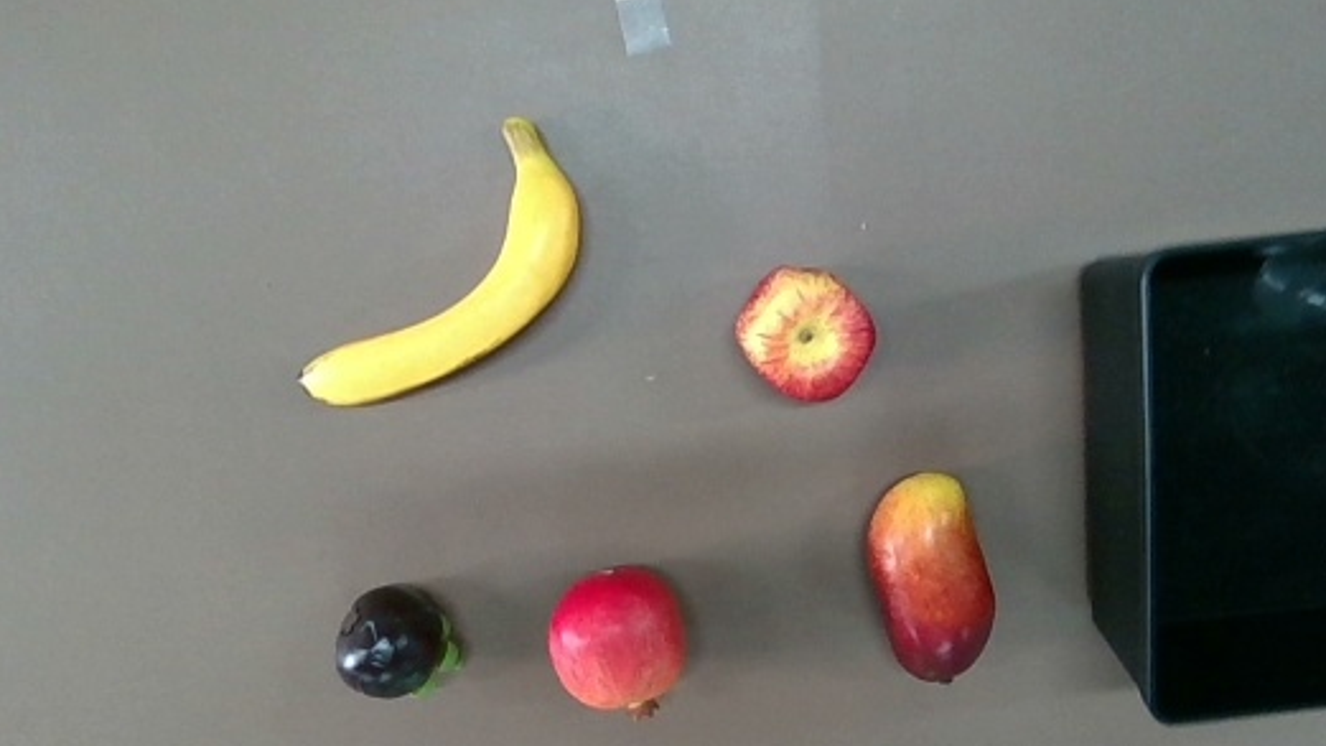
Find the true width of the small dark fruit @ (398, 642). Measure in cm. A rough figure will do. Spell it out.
seven centimetres
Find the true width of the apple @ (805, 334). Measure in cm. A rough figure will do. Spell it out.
seven centimetres
